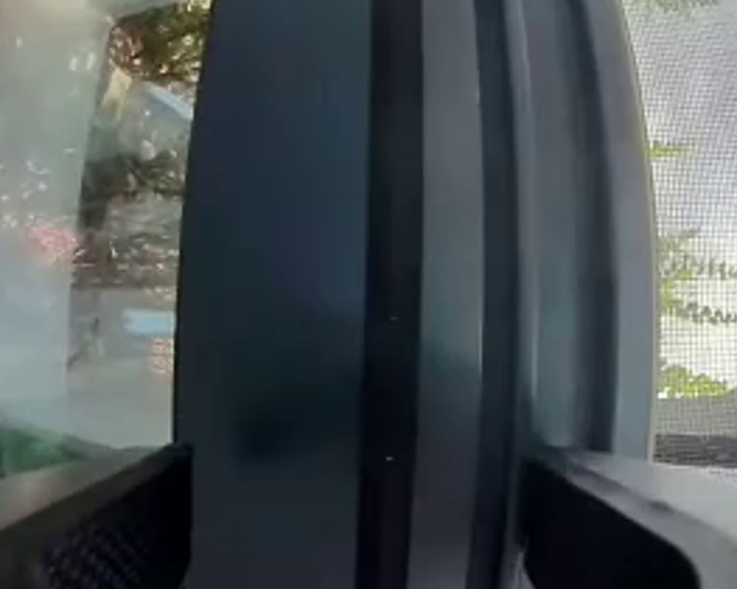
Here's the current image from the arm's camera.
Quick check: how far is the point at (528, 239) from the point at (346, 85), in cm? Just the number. 6.5
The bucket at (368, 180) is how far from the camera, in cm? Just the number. No bucket in this image
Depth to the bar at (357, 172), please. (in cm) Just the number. 10.9
